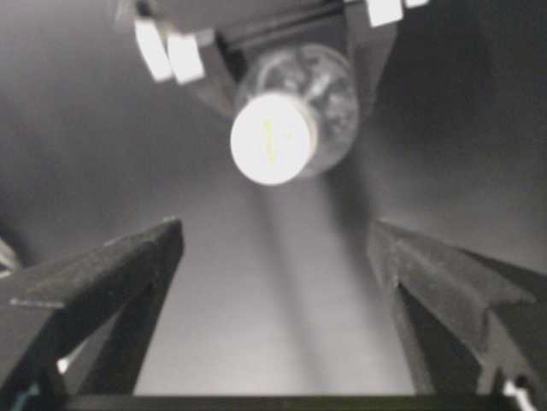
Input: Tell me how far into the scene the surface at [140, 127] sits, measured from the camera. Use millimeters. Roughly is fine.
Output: 431
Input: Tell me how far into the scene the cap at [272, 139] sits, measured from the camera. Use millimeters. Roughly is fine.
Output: 213
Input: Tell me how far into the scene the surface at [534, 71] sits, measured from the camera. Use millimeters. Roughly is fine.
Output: 375
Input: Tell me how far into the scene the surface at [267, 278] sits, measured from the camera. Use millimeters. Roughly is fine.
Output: 451
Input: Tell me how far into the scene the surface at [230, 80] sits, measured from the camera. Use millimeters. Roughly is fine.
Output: 308
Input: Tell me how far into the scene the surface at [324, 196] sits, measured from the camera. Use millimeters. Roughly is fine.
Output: 423
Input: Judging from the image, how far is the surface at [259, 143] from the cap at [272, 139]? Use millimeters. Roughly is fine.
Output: 5
